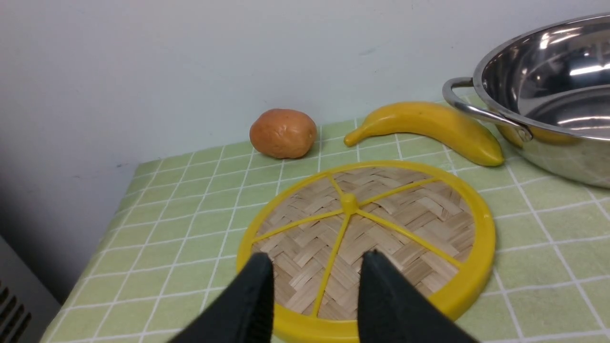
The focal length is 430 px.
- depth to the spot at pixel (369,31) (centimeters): 51.8
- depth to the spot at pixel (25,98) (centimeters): 56.7
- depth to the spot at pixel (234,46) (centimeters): 52.7
